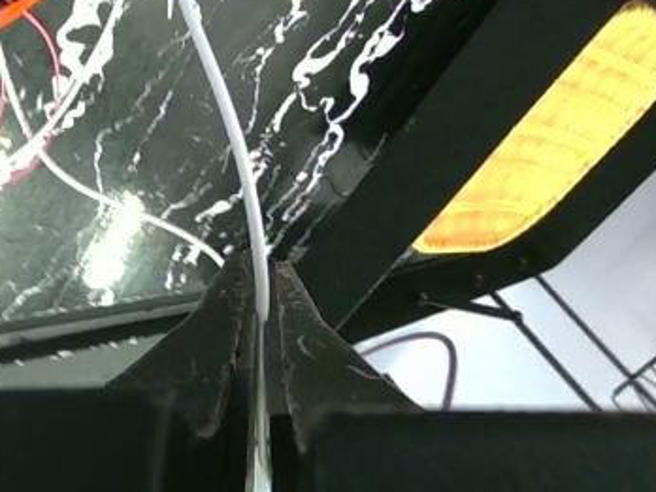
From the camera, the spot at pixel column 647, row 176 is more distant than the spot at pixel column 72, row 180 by 0.392 m.
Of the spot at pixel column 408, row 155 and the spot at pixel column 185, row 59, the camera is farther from the spot at pixel column 408, row 155.
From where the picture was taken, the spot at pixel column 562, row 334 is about 0.825 m away.
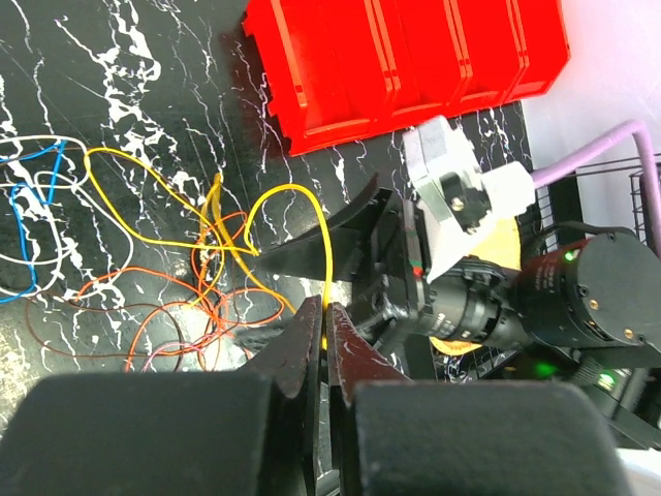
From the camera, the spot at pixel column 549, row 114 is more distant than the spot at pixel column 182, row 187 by 0.290 m.
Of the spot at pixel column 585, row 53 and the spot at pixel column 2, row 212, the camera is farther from the spot at pixel column 585, row 53.
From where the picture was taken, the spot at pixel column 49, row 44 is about 0.354 m away.
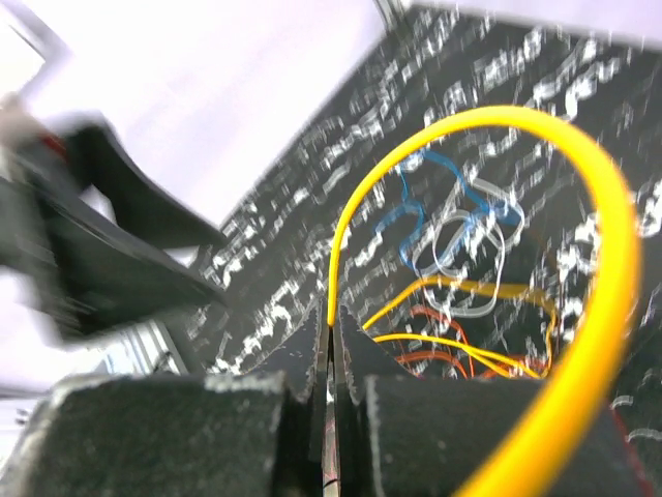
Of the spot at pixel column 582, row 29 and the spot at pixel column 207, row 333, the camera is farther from the spot at pixel column 207, row 333.
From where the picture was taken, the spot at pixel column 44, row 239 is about 0.184 m away.
